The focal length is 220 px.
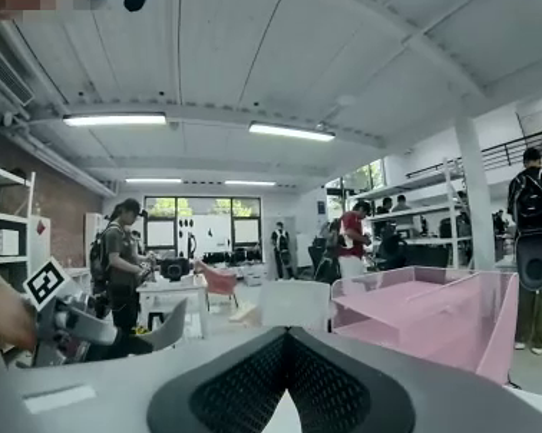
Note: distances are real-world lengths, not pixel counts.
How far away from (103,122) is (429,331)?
3.083 meters

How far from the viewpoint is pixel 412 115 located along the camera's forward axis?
273.8 centimetres

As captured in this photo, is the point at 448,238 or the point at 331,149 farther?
the point at 331,149

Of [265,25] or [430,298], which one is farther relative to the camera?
[265,25]

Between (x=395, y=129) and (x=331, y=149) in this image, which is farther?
(x=331, y=149)

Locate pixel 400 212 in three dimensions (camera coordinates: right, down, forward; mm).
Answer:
(1812, -59, 2730)

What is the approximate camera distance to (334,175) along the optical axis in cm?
504.9

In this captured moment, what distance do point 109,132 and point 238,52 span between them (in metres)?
2.568

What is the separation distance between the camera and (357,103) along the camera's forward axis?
261.4 centimetres

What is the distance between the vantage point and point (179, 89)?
2269 millimetres

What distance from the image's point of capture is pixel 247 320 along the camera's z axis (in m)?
1.023

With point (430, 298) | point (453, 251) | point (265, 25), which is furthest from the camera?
point (453, 251)

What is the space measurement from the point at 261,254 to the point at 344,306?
496.7 cm

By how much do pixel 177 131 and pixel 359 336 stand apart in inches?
144.44

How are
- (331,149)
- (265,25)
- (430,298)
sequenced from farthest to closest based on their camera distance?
(331,149) > (265,25) > (430,298)

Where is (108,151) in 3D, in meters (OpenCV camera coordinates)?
(-3.136, -1.256, 3.614)

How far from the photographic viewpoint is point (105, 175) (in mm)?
4618

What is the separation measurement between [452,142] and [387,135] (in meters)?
4.349

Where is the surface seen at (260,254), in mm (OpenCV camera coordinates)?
(-276, 950, 5385)

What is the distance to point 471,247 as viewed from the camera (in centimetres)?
212.4

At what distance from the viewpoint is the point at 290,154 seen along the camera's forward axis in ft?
14.409

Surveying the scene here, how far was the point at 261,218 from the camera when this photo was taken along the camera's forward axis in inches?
218.84

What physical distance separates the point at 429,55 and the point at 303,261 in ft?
15.441
